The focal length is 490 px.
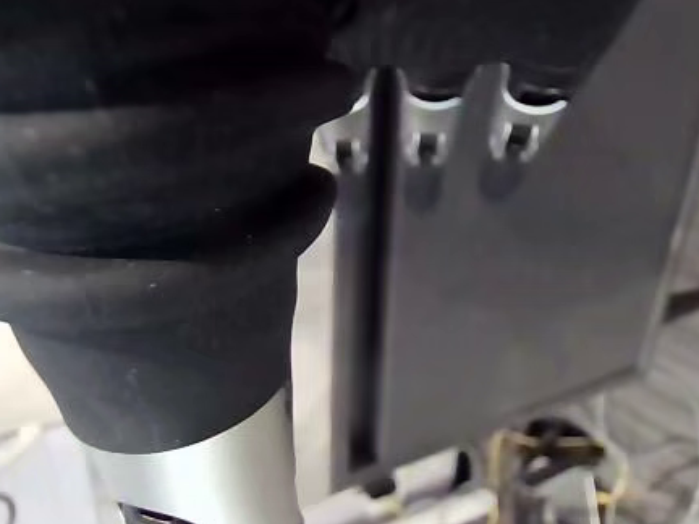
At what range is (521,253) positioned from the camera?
392 mm

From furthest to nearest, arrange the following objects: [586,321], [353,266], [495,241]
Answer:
[586,321] > [495,241] > [353,266]

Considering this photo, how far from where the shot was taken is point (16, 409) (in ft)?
1.150

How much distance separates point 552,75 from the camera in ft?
0.365

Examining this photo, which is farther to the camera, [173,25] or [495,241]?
[495,241]

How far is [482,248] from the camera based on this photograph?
14.55 inches

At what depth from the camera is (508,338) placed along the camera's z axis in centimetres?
42.3

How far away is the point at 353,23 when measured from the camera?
8.0 centimetres

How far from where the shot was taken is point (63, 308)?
78mm

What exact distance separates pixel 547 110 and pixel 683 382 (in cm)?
76.5

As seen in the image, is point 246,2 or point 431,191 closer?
point 246,2

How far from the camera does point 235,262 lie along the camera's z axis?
0.284 ft

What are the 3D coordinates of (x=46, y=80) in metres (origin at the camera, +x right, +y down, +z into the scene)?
(-0.040, -0.024, 0.067)

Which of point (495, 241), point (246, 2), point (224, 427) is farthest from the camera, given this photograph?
point (495, 241)

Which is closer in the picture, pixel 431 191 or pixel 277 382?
pixel 277 382

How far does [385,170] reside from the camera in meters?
0.305

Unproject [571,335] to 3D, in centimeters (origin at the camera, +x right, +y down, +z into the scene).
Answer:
(21.7, 7.2, 46.7)

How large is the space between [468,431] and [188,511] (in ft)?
1.120

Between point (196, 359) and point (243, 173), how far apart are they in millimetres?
60

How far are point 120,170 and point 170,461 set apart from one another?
95 mm

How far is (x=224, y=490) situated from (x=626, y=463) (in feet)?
2.919

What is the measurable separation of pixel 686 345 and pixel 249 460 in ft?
2.494

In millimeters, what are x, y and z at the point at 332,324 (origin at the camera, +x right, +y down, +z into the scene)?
(-11, 43, 343)
